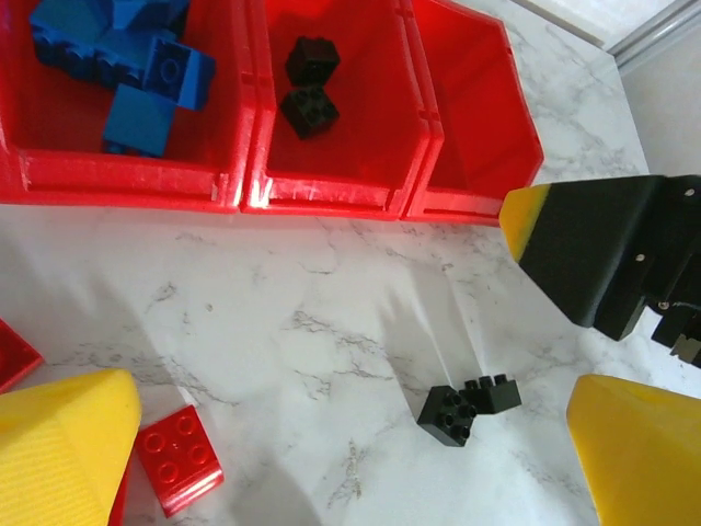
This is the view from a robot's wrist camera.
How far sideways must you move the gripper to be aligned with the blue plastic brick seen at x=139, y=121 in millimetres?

Left 123 mm

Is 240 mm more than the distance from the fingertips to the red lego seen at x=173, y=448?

Yes

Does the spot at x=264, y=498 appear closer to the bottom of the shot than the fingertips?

Yes

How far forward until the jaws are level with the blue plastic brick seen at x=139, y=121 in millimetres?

179 mm

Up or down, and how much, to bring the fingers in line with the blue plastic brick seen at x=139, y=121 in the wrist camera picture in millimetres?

Up 23 mm

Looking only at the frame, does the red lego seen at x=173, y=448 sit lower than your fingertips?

Yes

